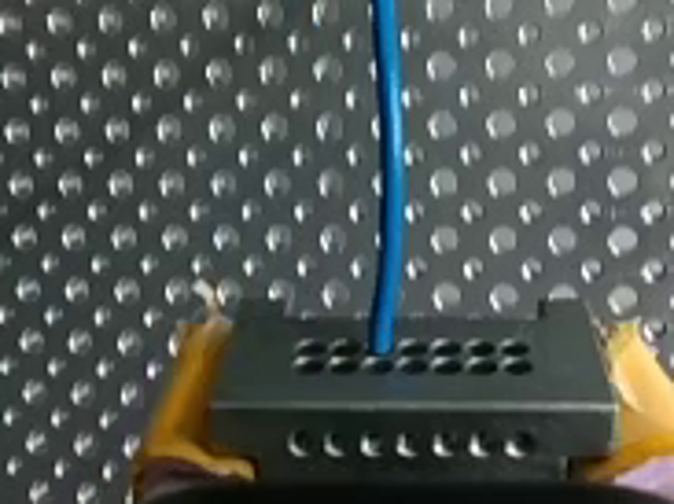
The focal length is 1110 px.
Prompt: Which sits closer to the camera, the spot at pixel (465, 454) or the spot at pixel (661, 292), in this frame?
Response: The spot at pixel (465, 454)

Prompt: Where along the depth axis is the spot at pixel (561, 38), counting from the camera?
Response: 35.7cm

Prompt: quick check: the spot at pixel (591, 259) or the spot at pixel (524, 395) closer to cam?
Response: The spot at pixel (524, 395)

